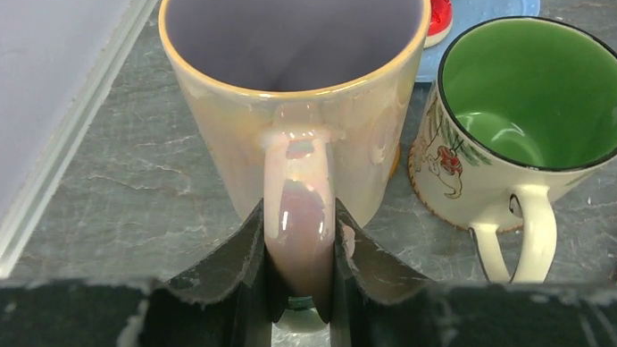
Question: narrower than 20 centimeters, the green-lined mug at column 532, row 117? Write 1 for yes and 0 for no.
Answer: 1

Question: How much length does the green-lined mug at column 532, row 117 have? Roughly is fine. Use a full sentence.
Answer: In real life, the green-lined mug at column 532, row 117 is about 14 centimeters long.

